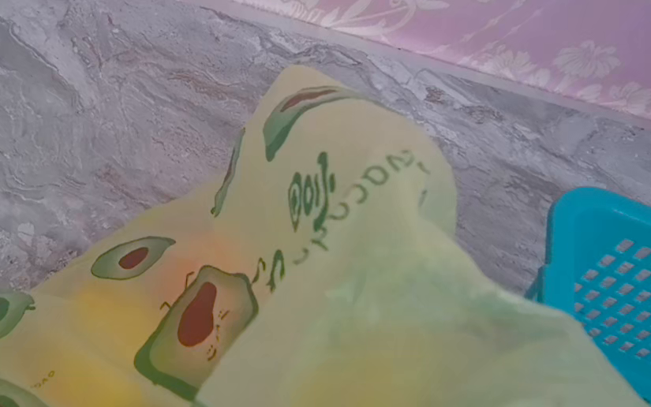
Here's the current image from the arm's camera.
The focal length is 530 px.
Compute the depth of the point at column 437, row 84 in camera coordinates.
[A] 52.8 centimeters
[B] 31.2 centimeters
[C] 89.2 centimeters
[A]
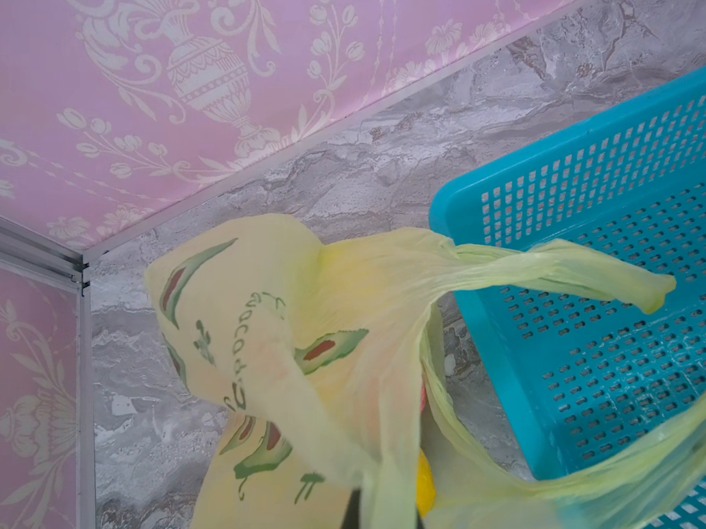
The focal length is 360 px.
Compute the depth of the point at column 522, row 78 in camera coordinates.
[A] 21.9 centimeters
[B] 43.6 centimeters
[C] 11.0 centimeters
[B]
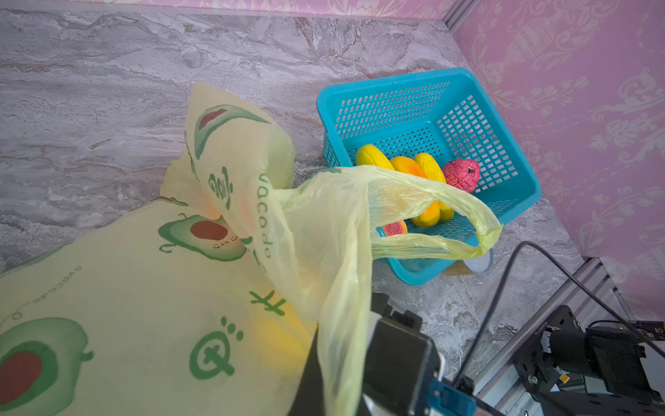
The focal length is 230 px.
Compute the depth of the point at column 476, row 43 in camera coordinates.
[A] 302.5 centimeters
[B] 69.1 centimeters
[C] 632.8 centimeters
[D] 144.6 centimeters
[B]
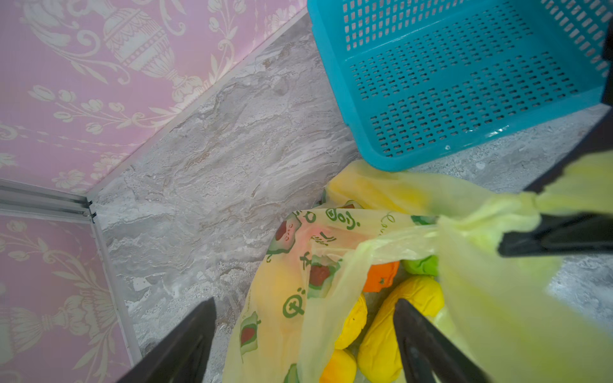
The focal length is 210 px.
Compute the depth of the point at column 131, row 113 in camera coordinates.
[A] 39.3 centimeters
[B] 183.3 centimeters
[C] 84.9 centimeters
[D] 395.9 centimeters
[A]
